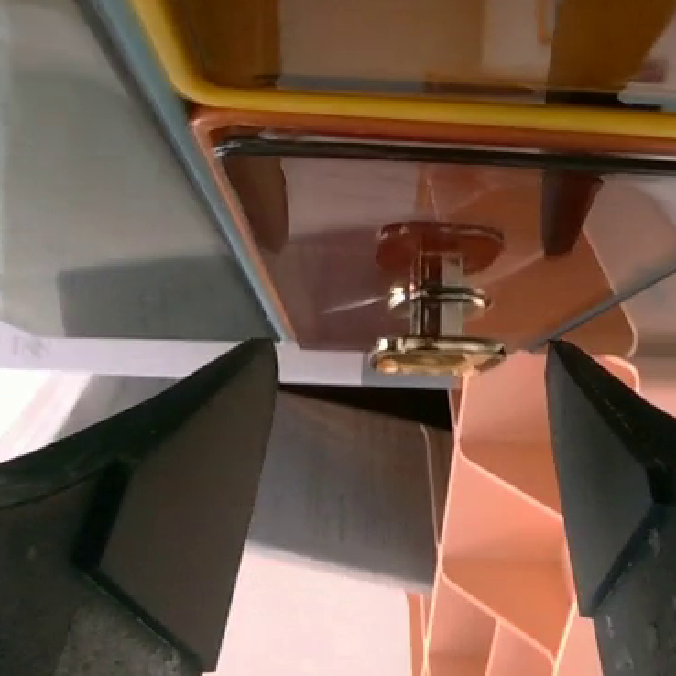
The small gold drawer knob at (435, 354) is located 0.2 inches from the end effector's fingertips.
